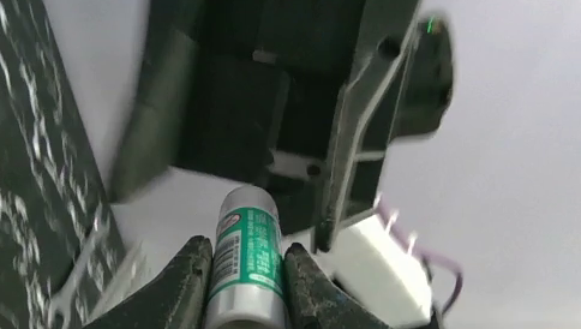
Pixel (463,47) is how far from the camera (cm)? 72.0 cm.
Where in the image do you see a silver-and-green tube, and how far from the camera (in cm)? (245,295), 10.8 cm
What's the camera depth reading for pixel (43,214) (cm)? 62.8 cm.
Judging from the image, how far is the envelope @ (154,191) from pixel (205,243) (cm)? I can't find the envelope in this picture.
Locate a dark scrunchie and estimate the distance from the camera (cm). I can't find the dark scrunchie in this picture.
